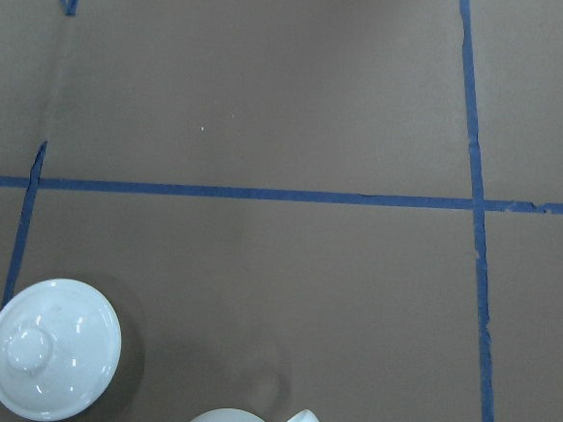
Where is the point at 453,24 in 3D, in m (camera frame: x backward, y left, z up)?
(-0.436, -0.168, 0.183)

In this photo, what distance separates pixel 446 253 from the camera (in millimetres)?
379

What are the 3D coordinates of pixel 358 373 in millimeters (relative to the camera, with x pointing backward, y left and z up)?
(-358, -61, -129)

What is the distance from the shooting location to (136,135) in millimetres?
422

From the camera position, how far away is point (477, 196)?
390 millimetres

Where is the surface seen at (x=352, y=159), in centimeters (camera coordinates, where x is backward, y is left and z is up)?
(-40.5, -6.4, 4.7)

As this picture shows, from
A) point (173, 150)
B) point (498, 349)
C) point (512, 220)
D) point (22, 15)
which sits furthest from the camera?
point (22, 15)

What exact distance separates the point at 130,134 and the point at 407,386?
32.6 centimetres

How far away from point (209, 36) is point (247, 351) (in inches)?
11.84

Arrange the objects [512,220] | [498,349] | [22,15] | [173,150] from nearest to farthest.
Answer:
1. [498,349]
2. [512,220]
3. [173,150]
4. [22,15]

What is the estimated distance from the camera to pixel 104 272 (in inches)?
15.42

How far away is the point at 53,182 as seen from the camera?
1.360ft

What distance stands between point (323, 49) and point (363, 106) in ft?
0.236

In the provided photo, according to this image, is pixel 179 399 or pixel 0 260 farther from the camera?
pixel 0 260

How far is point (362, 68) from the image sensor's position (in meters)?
0.428

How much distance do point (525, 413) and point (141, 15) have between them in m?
0.497

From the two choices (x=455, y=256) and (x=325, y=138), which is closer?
(x=455, y=256)

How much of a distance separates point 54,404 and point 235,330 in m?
0.147

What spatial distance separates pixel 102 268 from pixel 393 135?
0.930ft

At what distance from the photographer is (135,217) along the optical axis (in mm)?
402

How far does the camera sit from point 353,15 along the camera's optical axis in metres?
0.444

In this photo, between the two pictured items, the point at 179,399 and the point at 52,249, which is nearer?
the point at 179,399

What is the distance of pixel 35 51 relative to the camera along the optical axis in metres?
0.452
